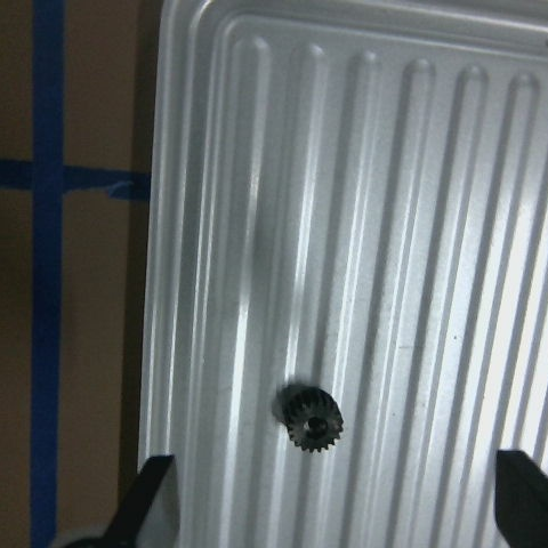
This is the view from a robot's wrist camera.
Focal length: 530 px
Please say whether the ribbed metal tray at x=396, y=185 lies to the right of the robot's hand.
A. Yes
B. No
A
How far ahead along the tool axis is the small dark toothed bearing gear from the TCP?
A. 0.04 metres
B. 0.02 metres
A
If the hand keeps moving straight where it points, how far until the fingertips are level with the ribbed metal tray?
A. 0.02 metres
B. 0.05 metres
B
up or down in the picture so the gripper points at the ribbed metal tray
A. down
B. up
B
